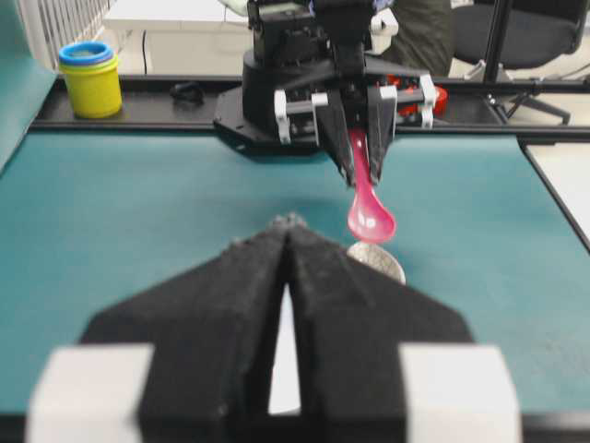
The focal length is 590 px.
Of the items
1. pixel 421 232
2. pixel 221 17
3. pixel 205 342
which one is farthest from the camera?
pixel 221 17

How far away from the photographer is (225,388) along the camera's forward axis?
0.055m

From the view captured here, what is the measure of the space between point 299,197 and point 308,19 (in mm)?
196

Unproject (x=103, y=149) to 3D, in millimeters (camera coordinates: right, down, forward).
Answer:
(-225, -84, 728)

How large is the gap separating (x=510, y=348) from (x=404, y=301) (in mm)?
449

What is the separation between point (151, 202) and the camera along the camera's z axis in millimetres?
636

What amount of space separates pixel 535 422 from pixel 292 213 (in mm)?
566

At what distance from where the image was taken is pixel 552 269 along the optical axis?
55.5cm

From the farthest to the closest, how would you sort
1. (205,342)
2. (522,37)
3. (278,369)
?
(522,37)
(278,369)
(205,342)

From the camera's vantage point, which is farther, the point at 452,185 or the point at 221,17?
the point at 221,17

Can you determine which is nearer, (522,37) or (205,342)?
(205,342)

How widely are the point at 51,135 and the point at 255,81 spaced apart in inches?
10.96

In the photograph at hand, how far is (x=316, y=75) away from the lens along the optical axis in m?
0.490

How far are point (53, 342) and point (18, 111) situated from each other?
0.393m

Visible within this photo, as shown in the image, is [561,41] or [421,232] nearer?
[421,232]

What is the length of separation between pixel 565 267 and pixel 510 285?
6.7cm

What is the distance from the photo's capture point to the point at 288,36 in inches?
25.72

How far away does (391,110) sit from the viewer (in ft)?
1.559

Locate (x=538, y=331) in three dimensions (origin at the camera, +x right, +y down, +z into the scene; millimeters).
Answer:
(213, 96, 490)

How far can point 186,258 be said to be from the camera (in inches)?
22.13

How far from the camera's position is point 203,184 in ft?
2.198

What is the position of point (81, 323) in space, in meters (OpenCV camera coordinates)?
(-0.171, 0.089, 0.493)

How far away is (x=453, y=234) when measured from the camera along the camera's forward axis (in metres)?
0.595
